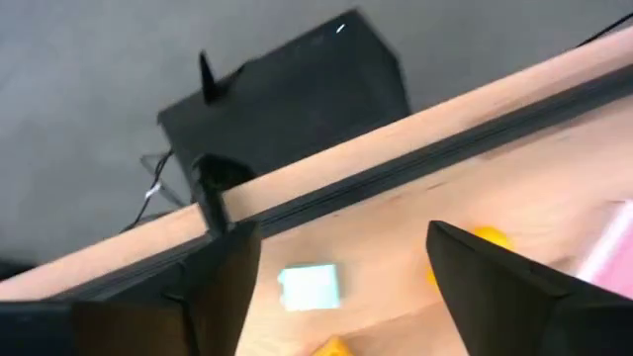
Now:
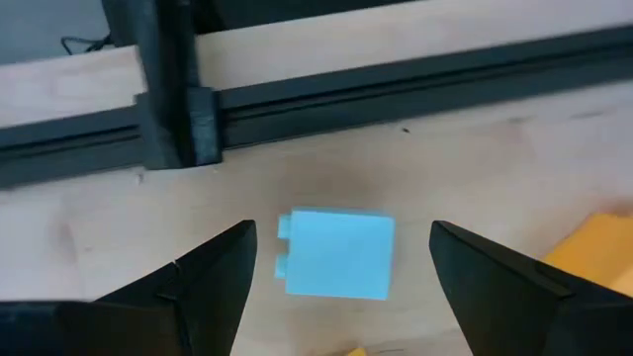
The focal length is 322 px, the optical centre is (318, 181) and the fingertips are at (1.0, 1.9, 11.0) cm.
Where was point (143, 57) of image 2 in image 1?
[203, 209]
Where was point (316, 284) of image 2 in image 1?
[298, 304]
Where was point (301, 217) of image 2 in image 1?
[287, 272]
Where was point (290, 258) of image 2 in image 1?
[285, 294]
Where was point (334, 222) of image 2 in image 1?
[302, 272]
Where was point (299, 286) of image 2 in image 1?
[292, 306]
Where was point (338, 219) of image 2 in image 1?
[304, 271]
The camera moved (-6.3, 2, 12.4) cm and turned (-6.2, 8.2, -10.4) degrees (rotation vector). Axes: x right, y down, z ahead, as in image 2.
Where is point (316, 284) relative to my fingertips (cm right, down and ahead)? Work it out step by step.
Same point in image 1: (298, 304)
Lens distortion: small
Corrected for the turn = (298, 304) rotated by (6.2, -8.2, 10.4) degrees = (234, 258)
Shift in x = 234 - 316 = -82 px
Pixels from centre = 234 - 318 = -84 px
Depth = (focal length × move right - pixels from centre × move ahead) / shift = (322 × (-6.3) - (-84) × 12.4) / (-82) = (-2028.6 - (-1041.6)) / (-82) = -987 / (-82) = 12.0 cm
Right of the camera = (x - centre x) × depth / focal length = (316 - 318) × 12.0 / 322 = -0.1 cm
Down from the camera = (y - centre y) × depth / focal length = (284 - 181) × 12.0 / 322 = 3.8 cm
From the fingertips = (right, down, depth) - fingertips = (-0.1, 3.8, 12.0) - (1.0, 1.9, 11.0) = (-1.1, 1.9, 1.0) cm
If I closed now, would that point be between the fingertips? no
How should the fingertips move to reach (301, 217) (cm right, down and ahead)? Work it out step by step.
Same point in image 1: (287, 272)
Lens distortion: small
Corrected for the turn = (287, 272) rotated by (6.2, -8.2, 10.4) degrees = (228, 226)
Shift in x = 228 - 301 = -73 px
Pixels from centre = 228 - 318 = -90 px
Depth = (focal length × move right - pixels from centre × move ahead) / shift = (322 × (-6.3) - (-90) × 12.4) / (-73) = (-2028.6 - (-1116)) / (-73) = -912.6 / (-73) = 12.5 cm
Right of the camera = (x - centre x) × depth / focal length = (301 - 318) × 12.5 / 322 = -0.7 cm
Down from the camera = (y - centre y) × depth / focal length = (217 - 181) × 12.5 / 322 = 1.4 cm
From the fingertips = (right, down, depth) - fingertips = (-0.7, 1.4, 12.5) - (1.0, 1.9, 11.0) = (-1.7, -0.5, 1.5) cm
If I closed now, would that point be between the fingertips? no
